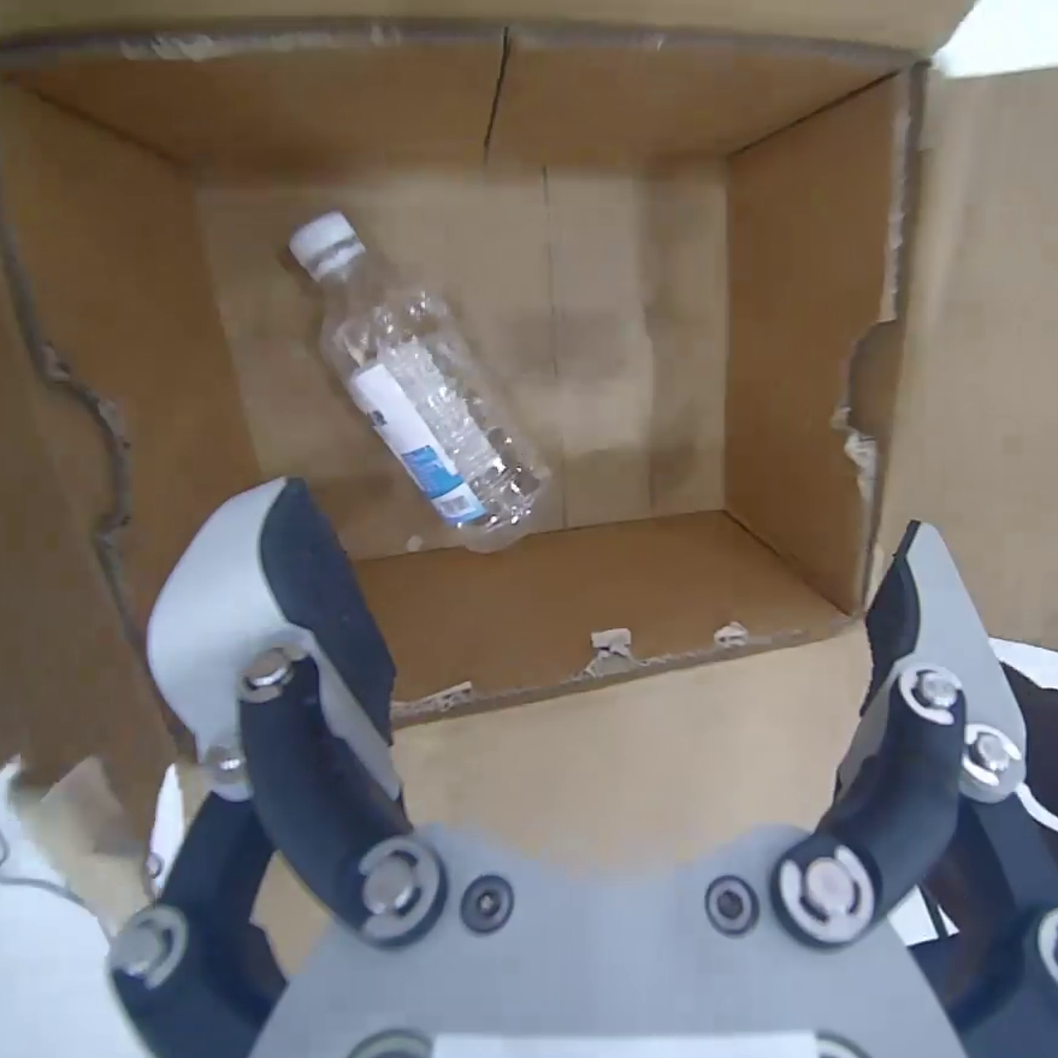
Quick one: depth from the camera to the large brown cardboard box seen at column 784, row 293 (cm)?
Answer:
30.2 cm.
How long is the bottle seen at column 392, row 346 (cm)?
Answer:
18.7 cm.
